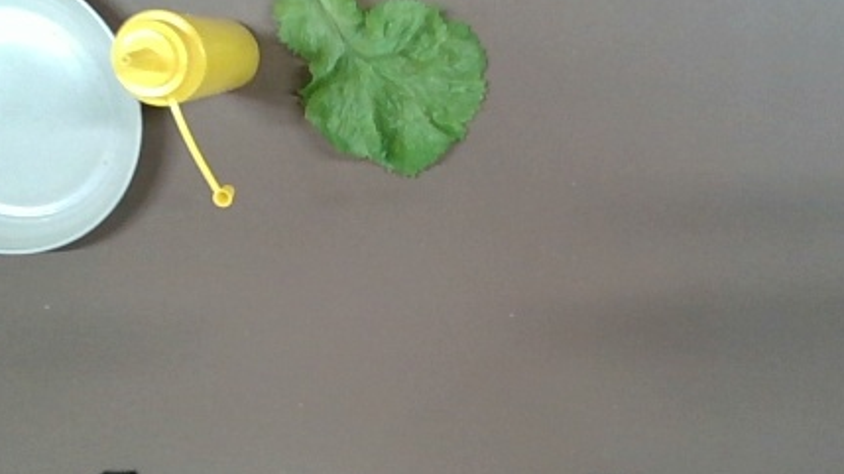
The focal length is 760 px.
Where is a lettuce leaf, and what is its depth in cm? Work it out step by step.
Pixel: (386, 77)
Opposite edges: (273, 21), (470, 119)
Apparent span = sqrt((470 - 273)^2 + (119 - 21)^2) = 220 px
True span ≈ 14.7 cm
Distance from the camera = focal length * true span / apparent span = 760 * 14.7 / 220 = 50.8 cm
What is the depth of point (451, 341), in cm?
56.4
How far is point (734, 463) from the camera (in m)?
0.58
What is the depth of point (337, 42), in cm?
50.2
